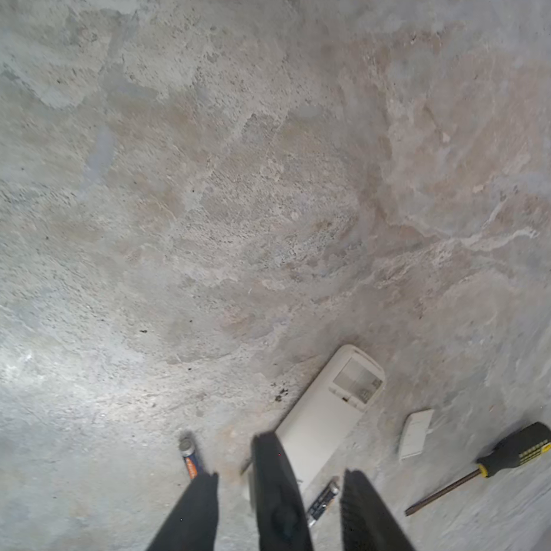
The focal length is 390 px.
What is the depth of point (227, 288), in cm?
24.6
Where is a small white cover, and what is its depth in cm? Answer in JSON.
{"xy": [415, 434], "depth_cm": 38.0}
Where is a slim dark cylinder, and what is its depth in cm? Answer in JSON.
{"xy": [323, 498], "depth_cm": 35.0}
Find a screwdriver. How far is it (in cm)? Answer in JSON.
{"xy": [514, 450], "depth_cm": 43.8}
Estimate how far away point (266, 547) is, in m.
0.08
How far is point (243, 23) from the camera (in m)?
0.20
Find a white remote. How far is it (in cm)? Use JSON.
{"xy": [330, 416], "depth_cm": 30.0}
